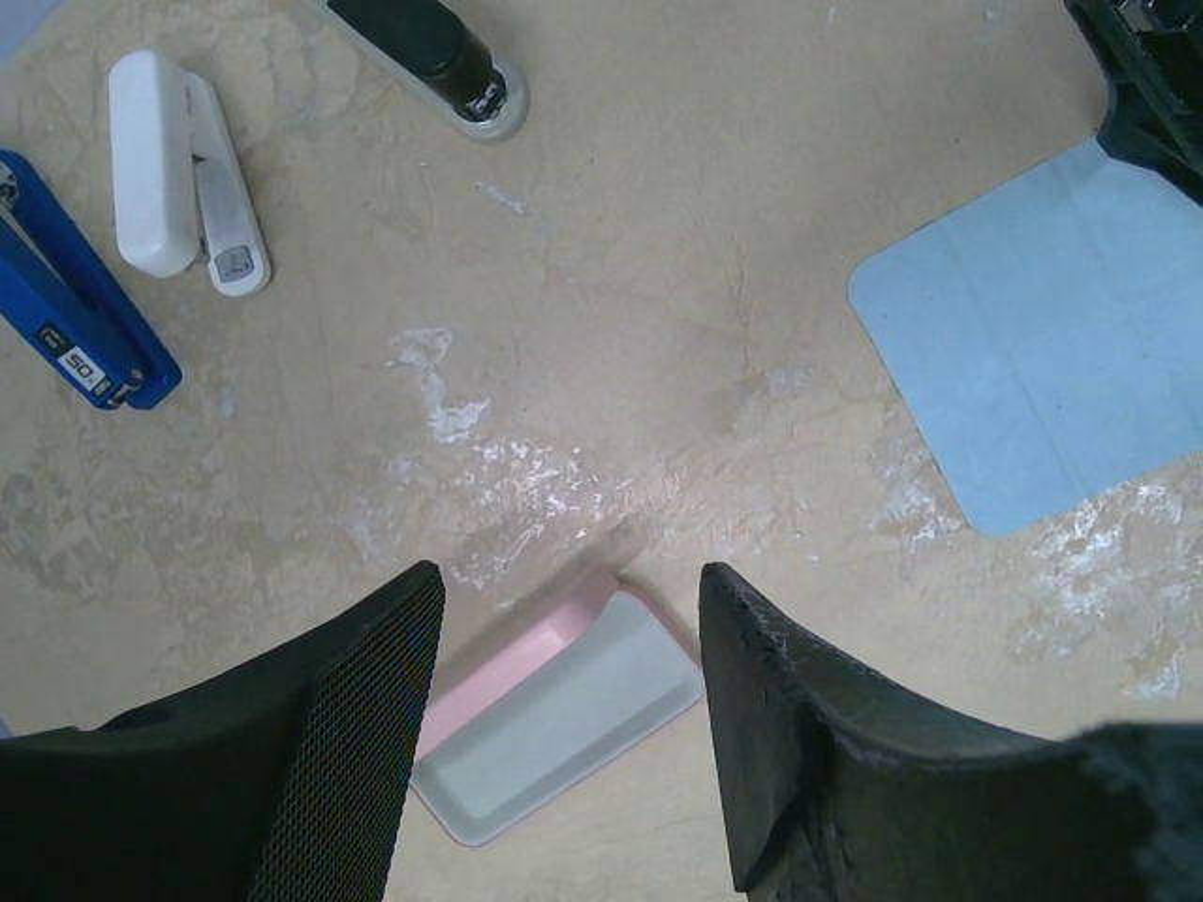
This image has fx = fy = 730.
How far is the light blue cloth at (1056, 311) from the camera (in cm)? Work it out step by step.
Real span ~ 13.5 cm
Edges: (993, 192), (1142, 473)
Apparent span = sqrt((1142 - 993)**2 + (473 - 192)**2) = 318 px
Depth = focal length * real span / apparent span = 730 * 13.5 / 318 = 31.0 cm
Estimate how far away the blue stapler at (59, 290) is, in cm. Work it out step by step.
Real span ~ 5.4 cm
Edges: (13, 326), (100, 261)
Apparent span = sqrt((100 - 13)**2 + (326 - 261)**2) = 109 px
Depth = focal length * real span / apparent span = 730 * 5.4 / 109 = 36.2 cm
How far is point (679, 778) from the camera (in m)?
0.36
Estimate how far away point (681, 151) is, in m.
0.32
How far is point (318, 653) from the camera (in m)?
0.09
